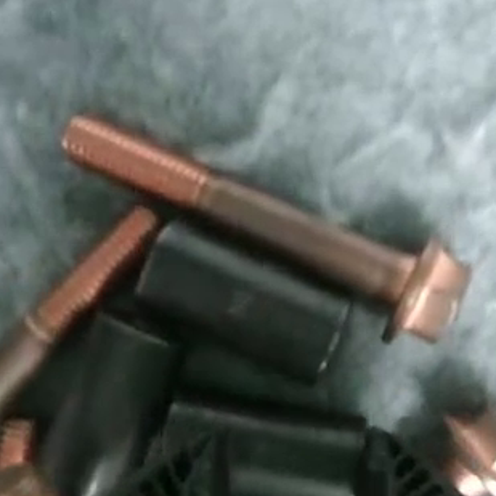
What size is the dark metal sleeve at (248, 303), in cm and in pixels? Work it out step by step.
True size ≈ 3.2 cm
Opposite edges: (148, 257), (335, 344)
Apparent size = √((335 − 148)² + (344 − 257)²) = 206 px
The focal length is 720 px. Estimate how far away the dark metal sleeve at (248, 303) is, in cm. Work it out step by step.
Depth = focal length × true size ÷ apparent size = 720 × 3.2 ÷ 206 = 11.2 cm
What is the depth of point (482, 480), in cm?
11.7
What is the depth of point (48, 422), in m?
0.129
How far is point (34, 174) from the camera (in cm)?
11.6
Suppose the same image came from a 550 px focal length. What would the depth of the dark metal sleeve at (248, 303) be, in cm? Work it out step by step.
Depth = focal length × true size ÷ apparent size = 550 × 3.2 ÷ 206 = 8.5 cm
